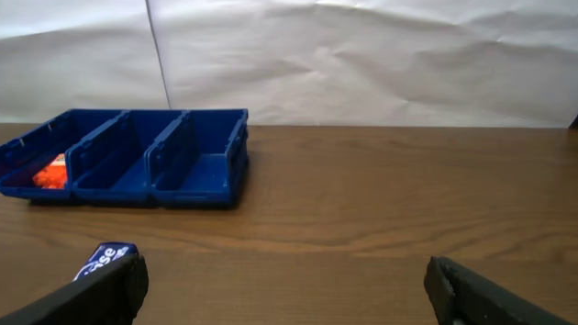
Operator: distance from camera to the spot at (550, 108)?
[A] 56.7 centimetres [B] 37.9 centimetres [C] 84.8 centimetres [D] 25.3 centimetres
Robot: A
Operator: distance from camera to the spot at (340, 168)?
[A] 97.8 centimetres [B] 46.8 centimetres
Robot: B
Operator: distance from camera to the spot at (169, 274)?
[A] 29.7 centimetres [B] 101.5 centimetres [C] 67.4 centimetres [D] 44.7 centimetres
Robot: A
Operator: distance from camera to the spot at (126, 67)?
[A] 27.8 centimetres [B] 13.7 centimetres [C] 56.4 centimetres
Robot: C
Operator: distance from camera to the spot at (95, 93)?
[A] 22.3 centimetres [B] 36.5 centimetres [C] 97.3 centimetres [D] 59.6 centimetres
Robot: D
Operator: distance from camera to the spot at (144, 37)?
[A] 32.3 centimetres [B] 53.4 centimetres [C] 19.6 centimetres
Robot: B
